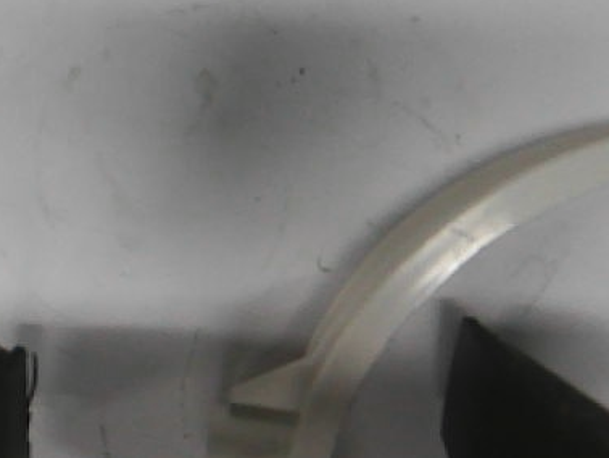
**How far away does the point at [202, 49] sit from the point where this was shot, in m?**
That's 0.13 m.

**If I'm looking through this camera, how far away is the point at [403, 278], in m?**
I'd estimate 0.12 m.

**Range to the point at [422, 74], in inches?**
Roughly 5 in from the viewpoint.

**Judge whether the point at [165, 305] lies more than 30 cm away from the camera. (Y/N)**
N

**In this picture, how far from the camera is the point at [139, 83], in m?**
It's 0.13 m away.

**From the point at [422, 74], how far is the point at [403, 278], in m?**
Around 0.03 m, point to point.

